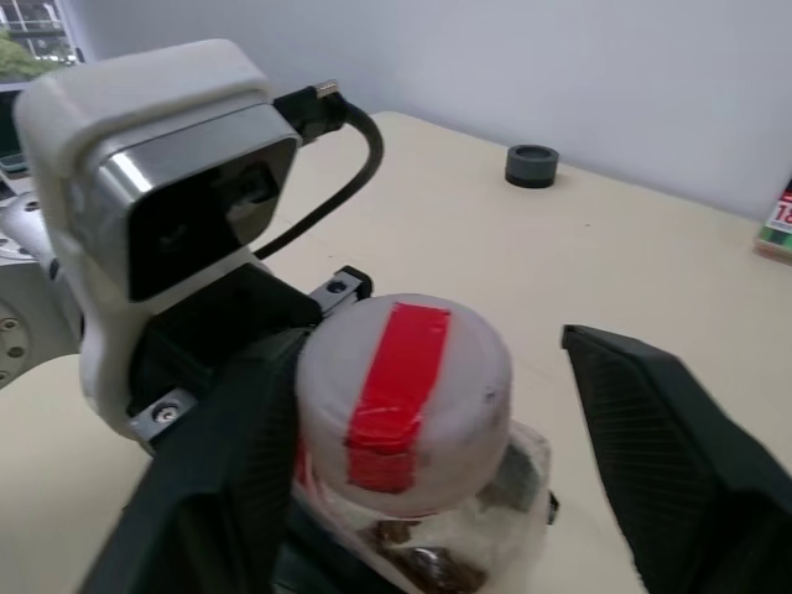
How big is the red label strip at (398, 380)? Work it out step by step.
Physical size ≈ 3.6 cm
Edges: (373, 490), (415, 306)
Size in pixels = √((415 − 373)² + (490 − 306)²) = 189 px
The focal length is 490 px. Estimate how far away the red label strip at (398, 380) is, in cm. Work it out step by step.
Depth = focal length × physical size ÷ size in pixels = 490 × 3.6 ÷ 189 = 9.3 cm
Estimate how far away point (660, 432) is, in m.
0.07
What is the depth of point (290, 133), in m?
0.11
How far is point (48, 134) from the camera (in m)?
0.09
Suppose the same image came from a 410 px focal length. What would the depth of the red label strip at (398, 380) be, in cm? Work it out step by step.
Depth = focal length × physical size ÷ size in pixels = 410 × 3.6 ÷ 189 = 7.8 cm
